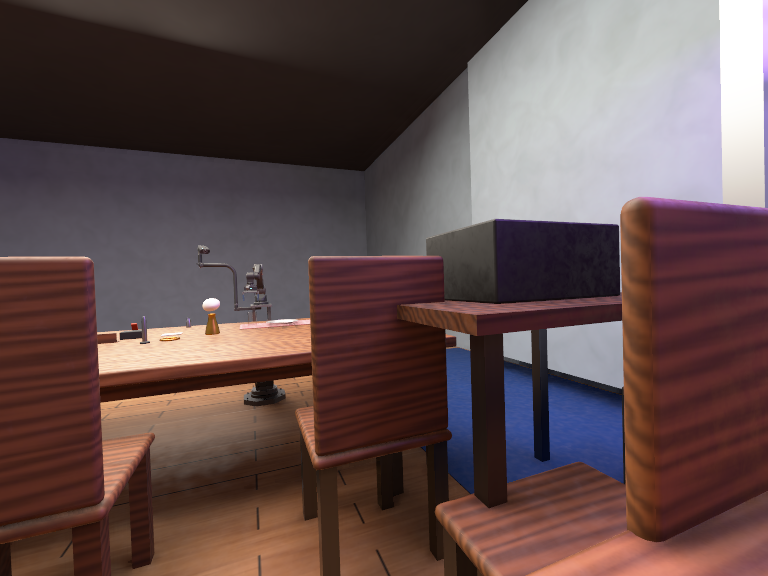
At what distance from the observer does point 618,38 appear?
101.07 inches

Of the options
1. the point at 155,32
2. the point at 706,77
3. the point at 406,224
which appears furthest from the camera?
the point at 406,224

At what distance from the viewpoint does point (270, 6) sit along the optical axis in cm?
381.4

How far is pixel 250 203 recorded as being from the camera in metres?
8.487

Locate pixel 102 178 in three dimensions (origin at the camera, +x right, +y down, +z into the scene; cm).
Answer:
(-609.2, -237.0, 739.6)

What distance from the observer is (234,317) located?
27.442 feet

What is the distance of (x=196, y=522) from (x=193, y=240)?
25.309 feet

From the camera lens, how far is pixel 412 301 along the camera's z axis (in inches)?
49.85

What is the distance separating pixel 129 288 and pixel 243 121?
176.92 inches

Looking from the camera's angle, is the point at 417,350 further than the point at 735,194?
Yes

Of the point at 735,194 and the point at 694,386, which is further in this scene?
the point at 735,194

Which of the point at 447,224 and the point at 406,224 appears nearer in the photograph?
the point at 447,224

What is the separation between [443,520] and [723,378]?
0.675 m

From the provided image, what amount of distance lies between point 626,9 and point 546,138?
98.3 centimetres

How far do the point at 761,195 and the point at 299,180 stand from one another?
9039 mm

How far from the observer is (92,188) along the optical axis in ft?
24.059

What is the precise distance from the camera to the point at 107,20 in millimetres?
3936

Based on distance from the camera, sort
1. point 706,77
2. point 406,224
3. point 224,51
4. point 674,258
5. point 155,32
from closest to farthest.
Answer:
point 674,258, point 706,77, point 155,32, point 224,51, point 406,224

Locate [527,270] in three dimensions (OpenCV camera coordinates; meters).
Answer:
(0.486, -0.059, 1.157)

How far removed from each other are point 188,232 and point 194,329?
6.343 m

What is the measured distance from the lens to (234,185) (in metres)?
8.352

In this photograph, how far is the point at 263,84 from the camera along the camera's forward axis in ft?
17.341

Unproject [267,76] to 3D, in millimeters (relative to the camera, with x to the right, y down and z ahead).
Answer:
(-1734, -3148, 5087)
